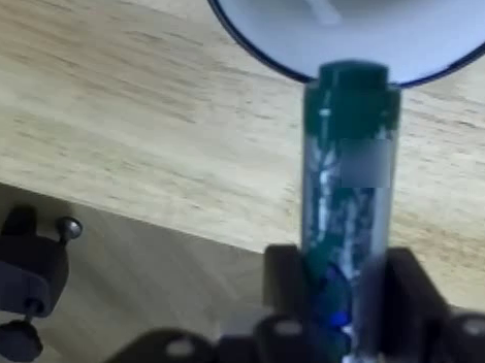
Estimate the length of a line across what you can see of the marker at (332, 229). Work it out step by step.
True size: about 1.8 cm
Opposite edges: (301, 227), (387, 233)
Size in the image = sqrt((387 - 301)^2 + (233 - 227)^2) = 86 px
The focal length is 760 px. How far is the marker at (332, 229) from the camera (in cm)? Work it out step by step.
Depth = focal length * true size / size in the image = 760 * 1.8 / 86 = 15.9 cm
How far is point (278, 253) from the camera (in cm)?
16.1
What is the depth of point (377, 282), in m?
0.158
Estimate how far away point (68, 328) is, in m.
1.580
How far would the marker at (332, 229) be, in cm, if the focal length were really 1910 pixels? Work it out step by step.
Depth = focal length * true size / size in the image = 1910 * 1.8 / 86 = 40.0 cm
